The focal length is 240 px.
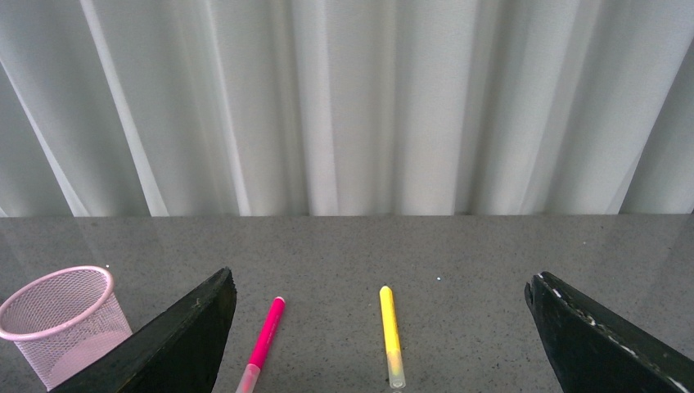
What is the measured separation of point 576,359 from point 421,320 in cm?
28.8

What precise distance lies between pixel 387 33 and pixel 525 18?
0.242m

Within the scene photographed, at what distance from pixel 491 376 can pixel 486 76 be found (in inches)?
18.83

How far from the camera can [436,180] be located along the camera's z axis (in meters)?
0.519

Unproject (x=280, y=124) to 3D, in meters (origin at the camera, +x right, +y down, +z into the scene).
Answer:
(-0.137, -0.149, 0.487)

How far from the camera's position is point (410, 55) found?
1.351 ft

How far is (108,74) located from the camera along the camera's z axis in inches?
16.16

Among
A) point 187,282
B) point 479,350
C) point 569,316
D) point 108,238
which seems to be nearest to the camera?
point 569,316

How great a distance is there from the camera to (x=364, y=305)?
351mm

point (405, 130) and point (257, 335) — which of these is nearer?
point (257, 335)

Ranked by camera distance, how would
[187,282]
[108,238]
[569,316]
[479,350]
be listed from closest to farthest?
[569,316] → [479,350] → [187,282] → [108,238]

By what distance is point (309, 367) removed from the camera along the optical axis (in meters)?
0.279

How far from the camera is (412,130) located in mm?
474

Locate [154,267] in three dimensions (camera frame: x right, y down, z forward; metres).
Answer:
(-0.351, 0.125, 0.420)

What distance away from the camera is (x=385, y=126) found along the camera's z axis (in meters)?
0.476

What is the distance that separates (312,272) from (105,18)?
1.825 feet

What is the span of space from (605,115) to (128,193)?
107.4cm

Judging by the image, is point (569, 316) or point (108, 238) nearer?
point (569, 316)

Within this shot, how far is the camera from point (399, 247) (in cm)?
45.4

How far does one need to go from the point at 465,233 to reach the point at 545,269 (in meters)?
0.143

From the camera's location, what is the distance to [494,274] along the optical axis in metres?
0.391

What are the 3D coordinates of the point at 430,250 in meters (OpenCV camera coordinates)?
(0.154, 0.096, 0.445)
